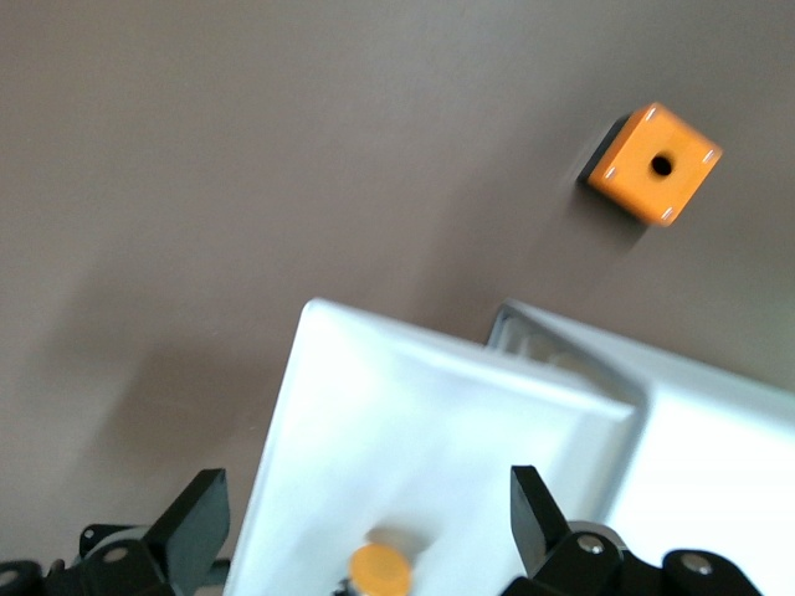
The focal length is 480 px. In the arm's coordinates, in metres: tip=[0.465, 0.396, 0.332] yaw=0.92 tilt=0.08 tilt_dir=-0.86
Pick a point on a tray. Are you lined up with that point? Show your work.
Tray: pixel (410, 410)
Going straight down, the gripper lands at: (382, 367)
Offset right in the picture ~ 0.016 m
Offset up in the picture ~ -0.027 m
Picture right, in the arm's axes = (cos(yaw), sin(yaw)) = (cos(0.92), sin(0.92)) = (0.606, 0.796)
Picture up, in the arm's axes = (-sin(yaw), cos(yaw)) = (-0.796, 0.606)
Move = offset right * picture right + offset up * picture up = 0.016 * (0.606, 0.796) + (-0.027) * (-0.796, 0.606) = (0.031, -0.004) m
Target = tip + move = (0.465, 0.396) + (0.031, -0.004) = (0.496, 0.392) m
Distance to move = sqrt(0.031**2 + (-0.004)**2) = 0.031 m
Lined up (within 0.02 m)? 0.031 >= 0.02, so no
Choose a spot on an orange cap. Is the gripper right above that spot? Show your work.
Orange cap: pixel (379, 569)
Going straight down, the gripper lands at: (382, 367)
Offset right in the picture ~ -0.004 m
Offset up in the picture ~ -0.127 m
Picture right, in the arm's axes = (cos(yaw), sin(yaw)) = (cos(0.92), sin(0.92)) = (0.606, 0.796)
Picture up, in the arm's axes = (-sin(yaw), cos(yaw)) = (-0.796, 0.606)
Move = offset right * picture right + offset up * picture up = -0.004 * (0.606, 0.796) + (-0.127) * (-0.796, 0.606) = (0.099, -0.080) m
Target = tip + move = (0.465, 0.396) + (0.099, -0.080) = (0.564, 0.316) m
Distance to move = sqrt(0.099**2 + (-0.080)**2) = 0.127 m
Lined up (within 0.02 m)? 0.127 >= 0.02, so no
